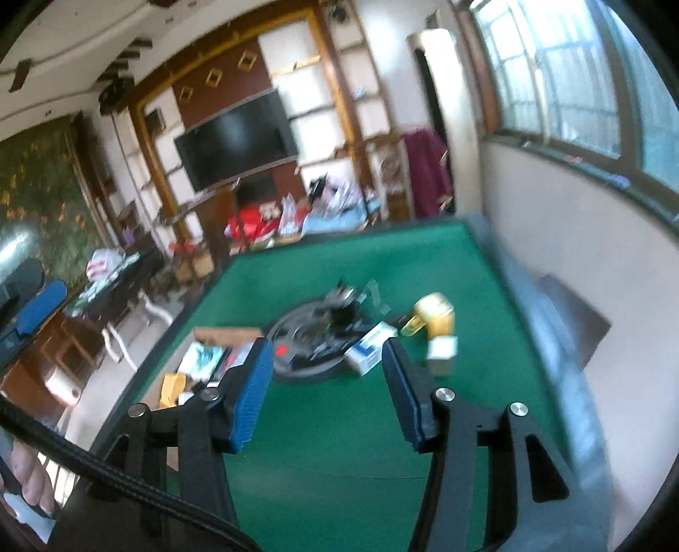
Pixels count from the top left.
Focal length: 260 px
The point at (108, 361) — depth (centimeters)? 177.2 centimeters
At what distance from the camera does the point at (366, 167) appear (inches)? 79.4 inches
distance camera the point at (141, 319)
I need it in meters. 2.178 meters
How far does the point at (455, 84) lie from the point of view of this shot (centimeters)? 124.1 centimeters
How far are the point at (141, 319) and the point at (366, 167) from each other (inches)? 101.7 inches
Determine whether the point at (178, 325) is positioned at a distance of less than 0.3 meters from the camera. nope
